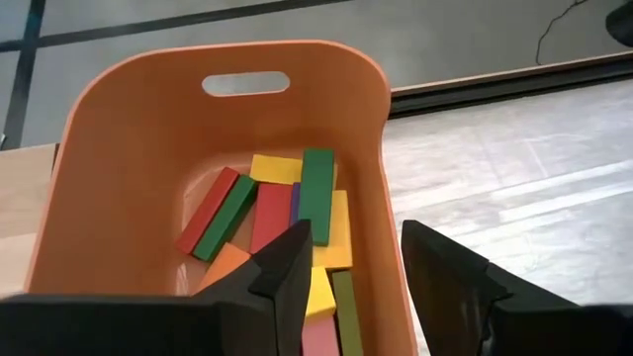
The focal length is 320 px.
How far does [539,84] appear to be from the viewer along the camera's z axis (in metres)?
0.339

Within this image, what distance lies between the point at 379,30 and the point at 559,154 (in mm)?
1398

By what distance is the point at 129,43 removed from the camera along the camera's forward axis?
1.435 meters

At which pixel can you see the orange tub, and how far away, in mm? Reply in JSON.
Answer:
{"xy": [119, 198], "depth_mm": 209}

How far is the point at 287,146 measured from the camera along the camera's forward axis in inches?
11.45

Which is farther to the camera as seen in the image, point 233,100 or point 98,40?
point 98,40

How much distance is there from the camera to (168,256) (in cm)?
25.8

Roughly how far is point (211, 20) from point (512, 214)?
5.271ft

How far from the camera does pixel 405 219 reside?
28.7 centimetres

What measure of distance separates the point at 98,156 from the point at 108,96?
3.7cm

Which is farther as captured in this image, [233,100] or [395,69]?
[395,69]

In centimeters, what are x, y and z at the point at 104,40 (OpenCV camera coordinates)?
(-97.9, -64.2, 144.1)

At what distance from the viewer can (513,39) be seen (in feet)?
4.979

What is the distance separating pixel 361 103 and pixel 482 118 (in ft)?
0.581

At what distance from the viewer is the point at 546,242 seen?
0.911 feet

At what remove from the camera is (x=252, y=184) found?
26.9cm

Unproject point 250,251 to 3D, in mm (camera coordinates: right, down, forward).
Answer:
(-54, 56, 252)

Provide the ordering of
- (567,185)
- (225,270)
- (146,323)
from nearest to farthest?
(146,323) < (225,270) < (567,185)
